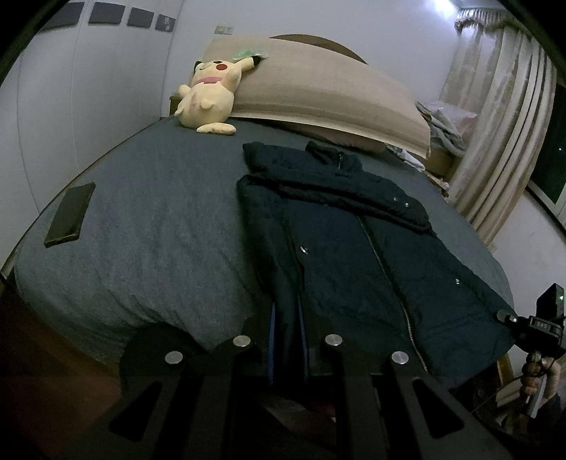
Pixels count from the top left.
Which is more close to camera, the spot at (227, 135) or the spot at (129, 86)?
spot at (227, 135)
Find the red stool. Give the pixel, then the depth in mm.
red stool not found
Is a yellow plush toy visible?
yes
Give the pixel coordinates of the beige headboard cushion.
(318, 92)
